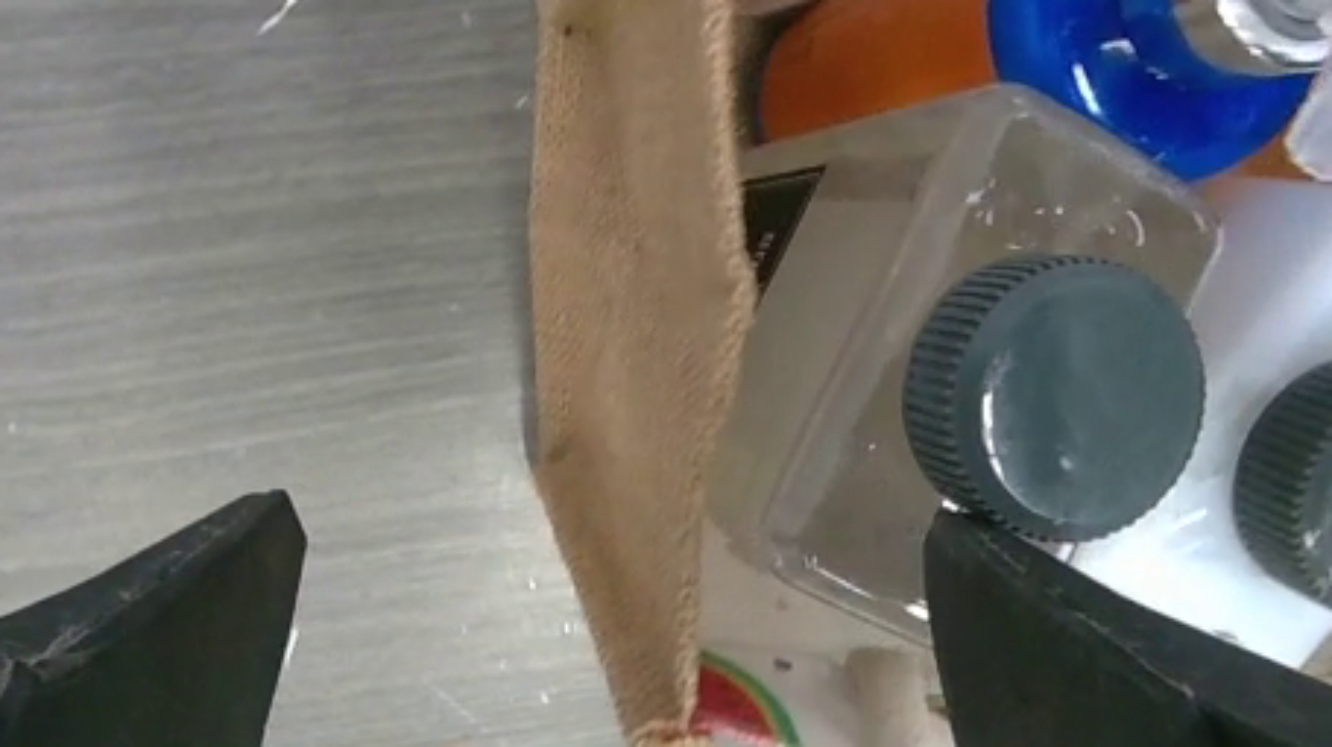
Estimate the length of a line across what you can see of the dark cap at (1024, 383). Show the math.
Real size ≈ 3.6 cm
Opposite edges: (913, 347), (1194, 440)
Size in pixels = √((1194 − 913)² + (440 − 347)²) = 296 px
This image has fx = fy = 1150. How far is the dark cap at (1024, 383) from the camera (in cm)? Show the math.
Depth = focal length × real size / size in pixels = 1150 × 3.6 / 296 = 14.0 cm
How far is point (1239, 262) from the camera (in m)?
0.173
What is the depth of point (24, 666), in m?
0.088
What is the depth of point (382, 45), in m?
0.288
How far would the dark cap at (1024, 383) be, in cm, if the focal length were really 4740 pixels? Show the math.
Depth = focal length × real size / size in pixels = 4740 × 3.6 / 296 = 57.6 cm
